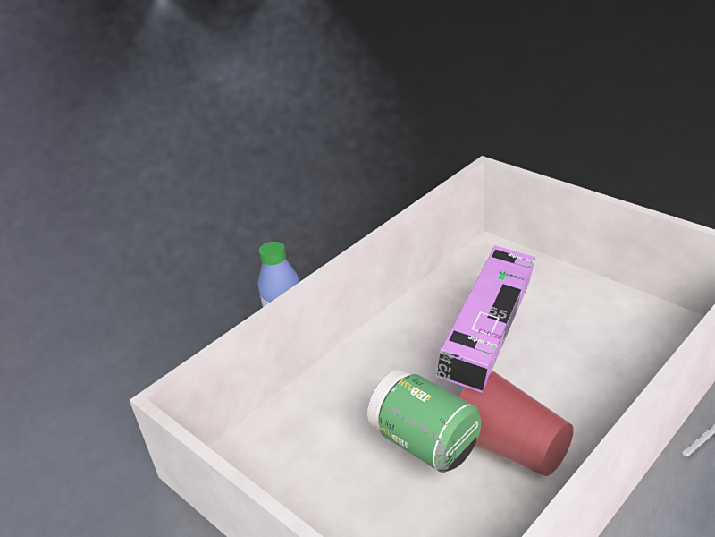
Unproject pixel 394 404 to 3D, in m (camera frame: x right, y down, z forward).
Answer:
(0.036, 0.133, 0.766)

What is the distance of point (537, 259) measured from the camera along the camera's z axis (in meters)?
1.100

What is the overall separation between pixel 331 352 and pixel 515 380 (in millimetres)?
231

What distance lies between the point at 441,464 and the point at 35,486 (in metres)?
0.455

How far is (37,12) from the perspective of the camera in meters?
2.324

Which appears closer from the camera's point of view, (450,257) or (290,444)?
(290,444)

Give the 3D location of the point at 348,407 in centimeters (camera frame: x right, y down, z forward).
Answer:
(-1.1, 16.1, 90.6)

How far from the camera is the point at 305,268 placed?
1.142 meters

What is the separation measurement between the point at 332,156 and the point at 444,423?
30.46 inches

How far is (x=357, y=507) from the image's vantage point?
0.794 metres

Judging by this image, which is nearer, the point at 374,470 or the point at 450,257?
the point at 374,470

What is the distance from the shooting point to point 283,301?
0.888 metres

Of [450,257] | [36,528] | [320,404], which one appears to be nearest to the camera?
[36,528]

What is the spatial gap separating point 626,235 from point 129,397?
656mm

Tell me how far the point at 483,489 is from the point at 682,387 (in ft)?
0.735

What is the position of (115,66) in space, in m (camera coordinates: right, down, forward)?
(-0.585, -0.488, 1.890)

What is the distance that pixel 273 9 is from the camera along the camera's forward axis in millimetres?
2125

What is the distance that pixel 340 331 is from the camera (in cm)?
98.8

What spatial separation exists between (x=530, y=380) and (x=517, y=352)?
5.1 centimetres

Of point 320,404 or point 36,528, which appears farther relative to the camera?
point 320,404

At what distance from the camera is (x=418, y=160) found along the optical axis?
136.8 centimetres

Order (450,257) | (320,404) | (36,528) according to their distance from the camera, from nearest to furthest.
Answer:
(36,528) < (320,404) < (450,257)

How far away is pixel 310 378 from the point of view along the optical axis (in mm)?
952
